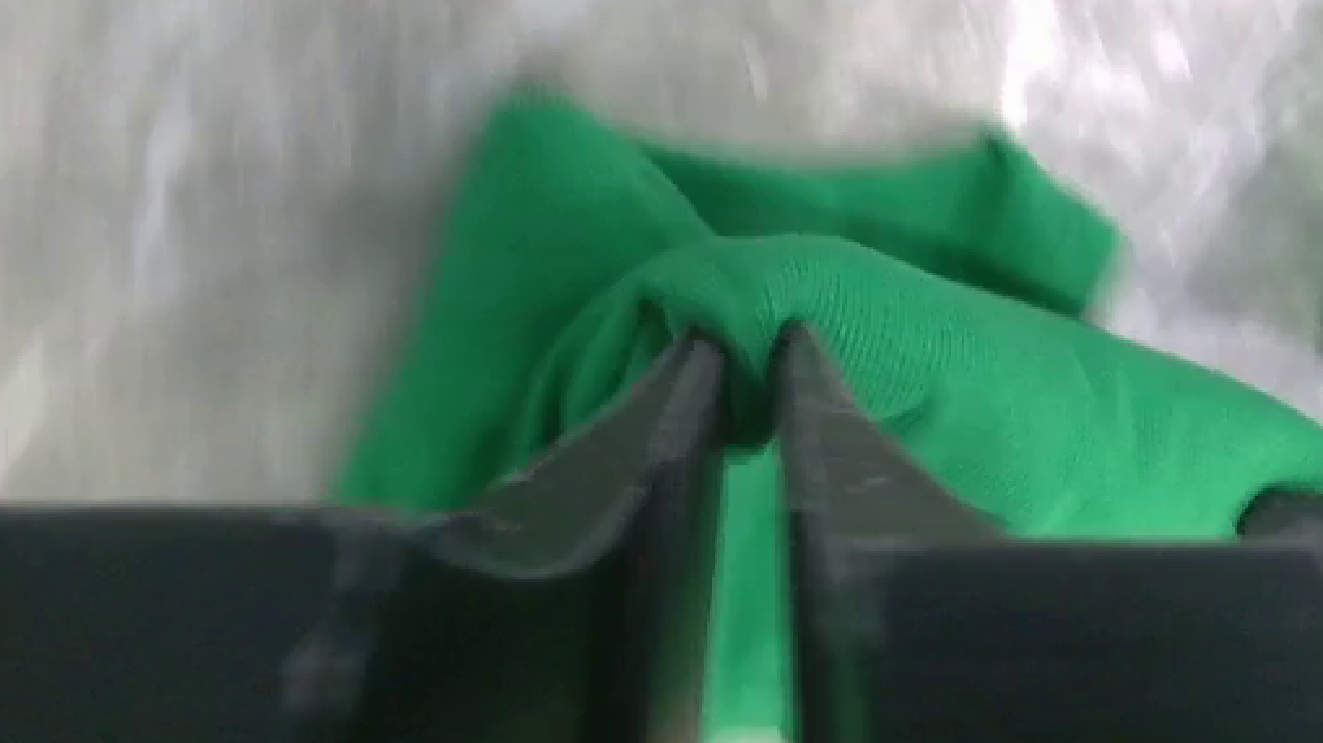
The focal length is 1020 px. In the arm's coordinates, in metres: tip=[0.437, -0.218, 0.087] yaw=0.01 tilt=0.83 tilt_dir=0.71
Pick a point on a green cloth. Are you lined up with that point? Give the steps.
Green cloth: at (500, 365)
Going straight down, the gripper lands at: (606, 249)
Gap right in the picture: about -0.017 m
Gap up in the picture: about -0.021 m
Picture right, in the arm's axes = (cos(yaw), sin(yaw)) = (cos(0.01), sin(0.01)) = (1.000, 0.010)
Picture up, in the arm's axes = (-sin(yaw), cos(yaw)) = (-0.010, 1.000)
Move = gap right * picture right + gap up * picture up = -0.017 * (1.000, 0.010) + (-0.021) * (-0.010, 1.000) = (-0.017, -0.021) m
Goal = tip + move = (0.437, -0.218) + (-0.017, -0.021) = (0.420, -0.239) m
Distance to move = sqrt((-0.017)^2 + (-0.021)^2) = 0.027 m
Lined up (within 0.02 m)? 0.027 >= 0.02, so no
